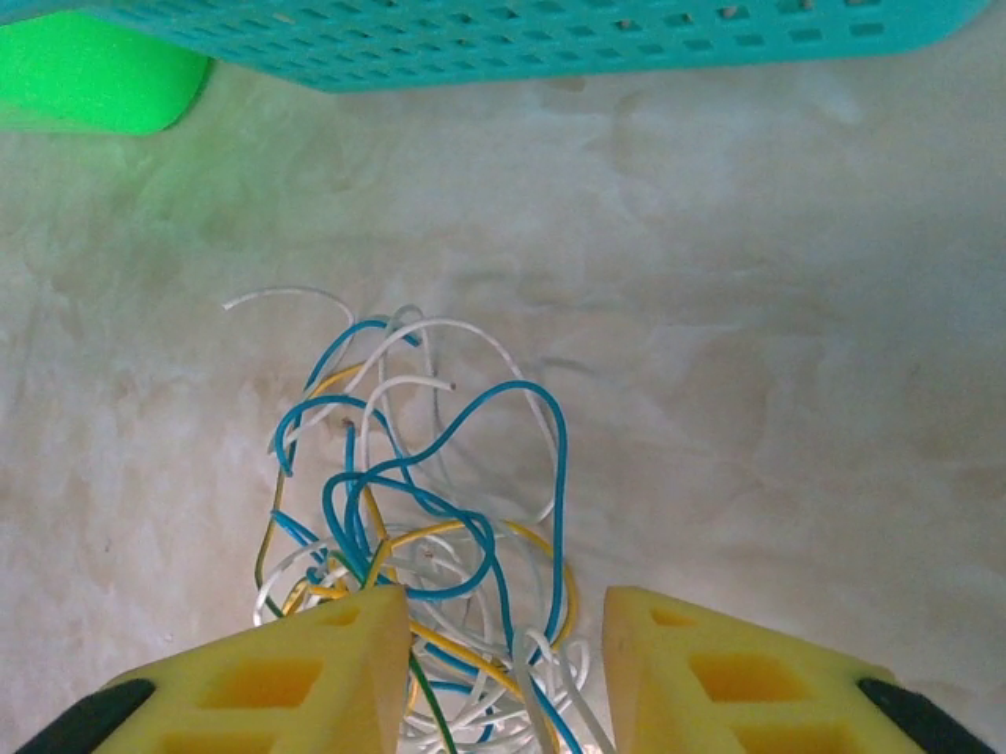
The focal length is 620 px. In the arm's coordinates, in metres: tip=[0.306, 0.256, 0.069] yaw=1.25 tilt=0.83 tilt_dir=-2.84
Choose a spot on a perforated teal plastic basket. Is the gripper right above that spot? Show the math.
Perforated teal plastic basket: at (337, 46)
Spot straight below the gripper: (641, 578)
Offset right in the picture ≈ -0.058 m
Offset up in the picture ≈ 0.133 m
Picture right, in the arm's axes = (cos(yaw), sin(yaw)) = (cos(1.25), sin(1.25)) = (0.315, 0.949)
Picture up, in the arm's axes = (-sin(yaw), cos(yaw)) = (-0.949, 0.315)
Move = offset right · picture right + offset up · picture up = -0.058 · (0.315, 0.949) + 0.133 · (-0.949, 0.315) = (-0.144, -0.013) m
Target = tip + move = (0.306, 0.256) + (-0.144, -0.013) = (0.162, 0.243) m
Distance to move = √((-0.144)² + (-0.013)²) = 0.145 m
Lined up (within 0.02 m)? 0.145 ≥ 0.02, so no
